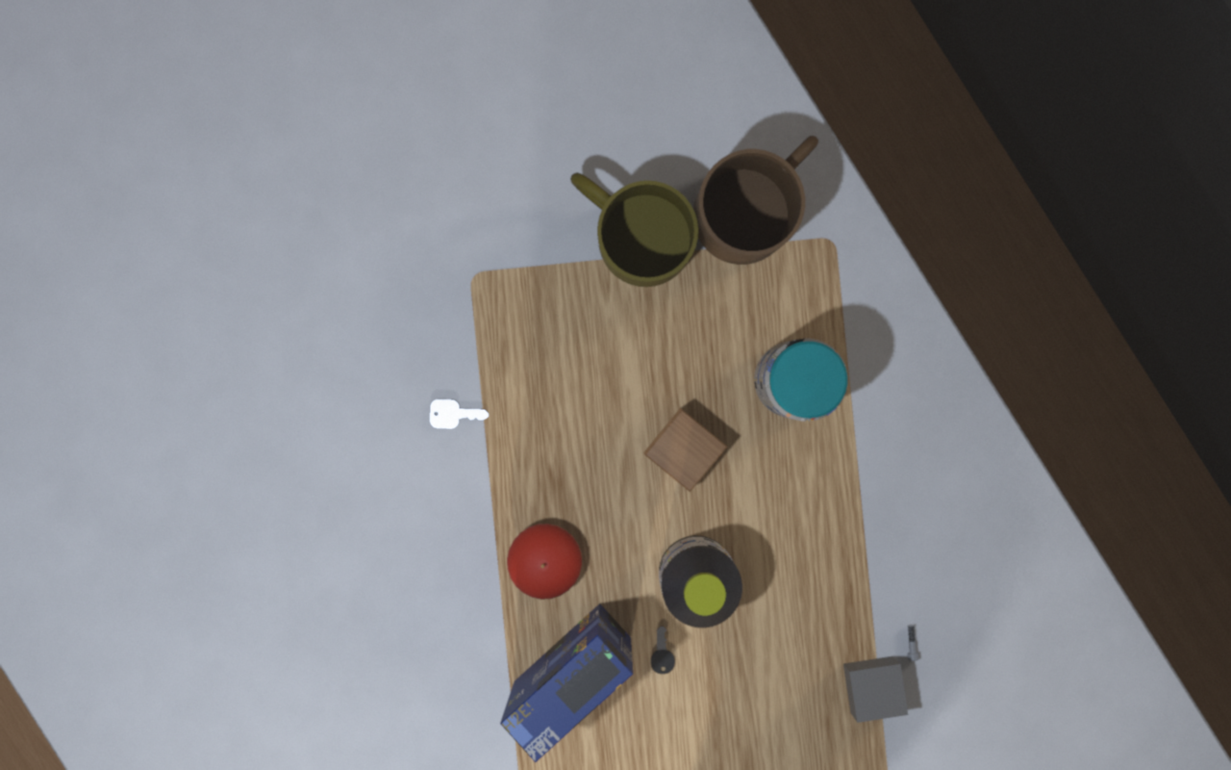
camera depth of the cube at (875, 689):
1.4 m.
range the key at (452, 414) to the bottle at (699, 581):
0.3 m.
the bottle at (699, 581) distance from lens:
1.3 m.
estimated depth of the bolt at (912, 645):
1.5 m.
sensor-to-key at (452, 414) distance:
1.5 m.
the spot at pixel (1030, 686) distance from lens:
1.5 m.
